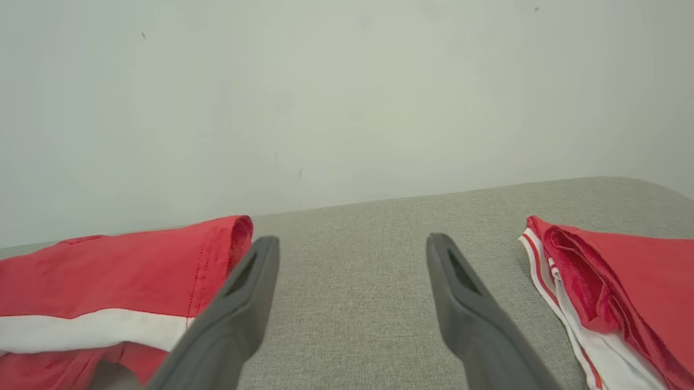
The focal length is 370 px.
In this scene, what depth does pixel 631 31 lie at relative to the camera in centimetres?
51.9

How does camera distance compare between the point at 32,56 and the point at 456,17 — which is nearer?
the point at 456,17

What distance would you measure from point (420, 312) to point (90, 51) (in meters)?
0.632

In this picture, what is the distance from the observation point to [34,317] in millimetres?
238

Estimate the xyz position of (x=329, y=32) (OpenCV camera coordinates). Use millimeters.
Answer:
(-25, -232, 557)

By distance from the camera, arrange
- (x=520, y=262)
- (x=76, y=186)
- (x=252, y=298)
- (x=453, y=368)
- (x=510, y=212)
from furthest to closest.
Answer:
(x=76, y=186) > (x=510, y=212) > (x=520, y=262) > (x=453, y=368) > (x=252, y=298)

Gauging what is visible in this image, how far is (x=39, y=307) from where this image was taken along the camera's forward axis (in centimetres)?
24.3

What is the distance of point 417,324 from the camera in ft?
0.804

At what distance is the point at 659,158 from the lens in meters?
0.568

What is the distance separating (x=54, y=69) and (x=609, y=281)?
0.771 metres

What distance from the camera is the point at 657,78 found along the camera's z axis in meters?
0.533

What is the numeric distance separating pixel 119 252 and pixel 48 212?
57.2 cm

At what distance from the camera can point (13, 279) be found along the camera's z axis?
0.260 m

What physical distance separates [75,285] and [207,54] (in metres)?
0.424

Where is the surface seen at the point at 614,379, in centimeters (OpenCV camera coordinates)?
(14.4, 9.8, 17.8)

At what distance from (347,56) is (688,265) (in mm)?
478

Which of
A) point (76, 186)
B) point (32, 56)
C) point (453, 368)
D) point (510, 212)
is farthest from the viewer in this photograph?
point (76, 186)

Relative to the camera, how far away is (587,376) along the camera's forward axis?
188 mm

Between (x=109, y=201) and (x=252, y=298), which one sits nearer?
(x=252, y=298)

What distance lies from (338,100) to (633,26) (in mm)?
435

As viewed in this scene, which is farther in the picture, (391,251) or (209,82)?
(209,82)

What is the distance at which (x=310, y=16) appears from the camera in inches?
21.75

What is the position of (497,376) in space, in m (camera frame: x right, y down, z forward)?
(0.028, 0.034, 0.064)
